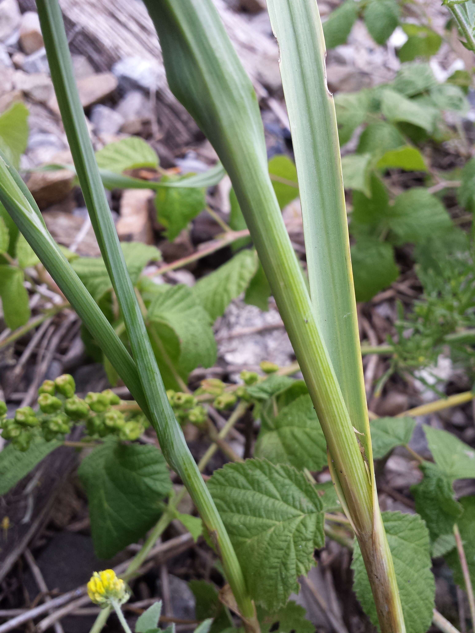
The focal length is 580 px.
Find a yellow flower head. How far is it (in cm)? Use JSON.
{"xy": [107, 588], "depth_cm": 15.8}
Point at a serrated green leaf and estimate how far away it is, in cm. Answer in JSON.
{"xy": [270, 525], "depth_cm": 17.6}
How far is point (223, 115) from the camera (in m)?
0.145
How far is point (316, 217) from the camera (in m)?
0.154
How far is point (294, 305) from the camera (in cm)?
14.6
